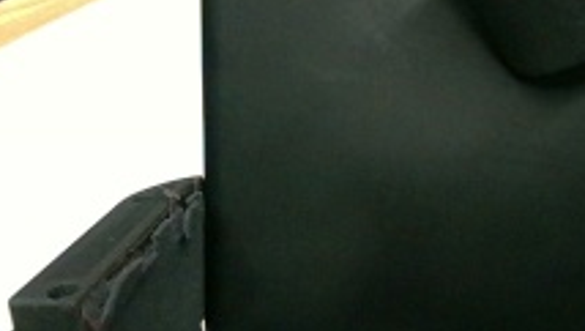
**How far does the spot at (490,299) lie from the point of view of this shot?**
~8.5 cm.

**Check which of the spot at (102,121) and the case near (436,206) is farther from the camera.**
The spot at (102,121).

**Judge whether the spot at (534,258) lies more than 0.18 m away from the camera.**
No.

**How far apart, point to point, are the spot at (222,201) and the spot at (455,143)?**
~3.6 cm.

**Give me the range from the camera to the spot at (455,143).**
~8.4 cm.

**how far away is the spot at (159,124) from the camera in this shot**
~31.1 cm.

